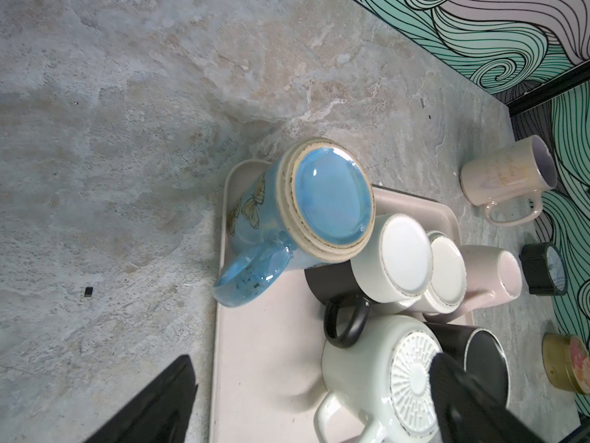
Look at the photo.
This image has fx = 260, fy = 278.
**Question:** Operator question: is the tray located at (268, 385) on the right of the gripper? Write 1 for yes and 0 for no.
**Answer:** 0

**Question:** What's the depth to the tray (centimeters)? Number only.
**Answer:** 23.8

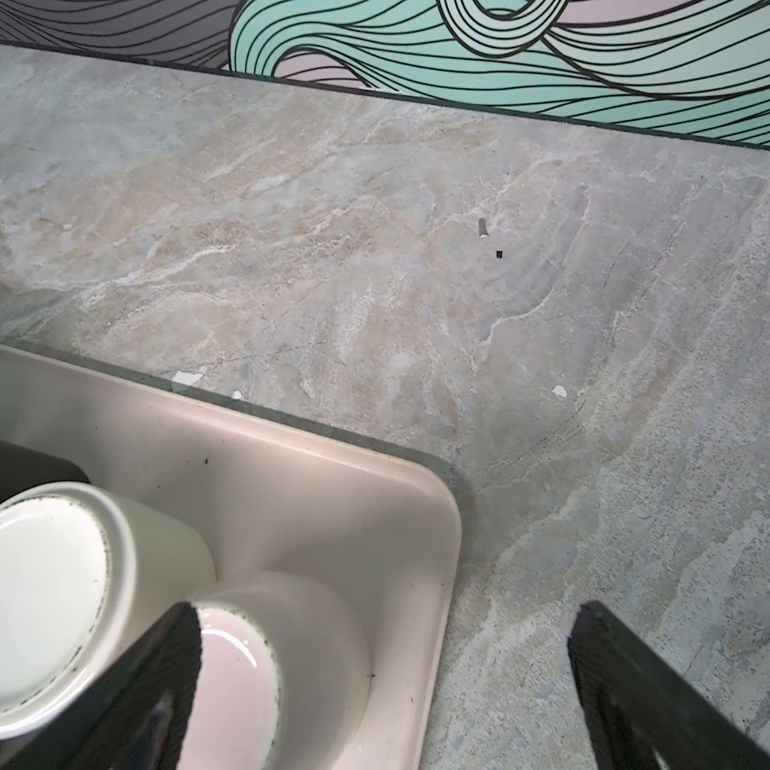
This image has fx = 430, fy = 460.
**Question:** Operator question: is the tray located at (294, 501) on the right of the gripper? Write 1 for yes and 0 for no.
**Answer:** 0

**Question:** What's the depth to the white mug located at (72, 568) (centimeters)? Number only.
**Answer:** 16.3

